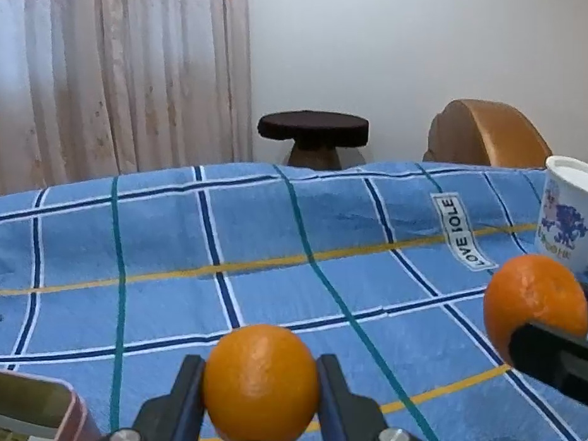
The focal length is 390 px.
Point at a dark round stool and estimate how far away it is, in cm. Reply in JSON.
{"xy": [318, 131], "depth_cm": 185.5}
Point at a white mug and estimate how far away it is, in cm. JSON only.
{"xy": [581, 199], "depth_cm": 25.8}
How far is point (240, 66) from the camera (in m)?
2.115
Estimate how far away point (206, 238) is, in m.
0.314
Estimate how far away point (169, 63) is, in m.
1.545
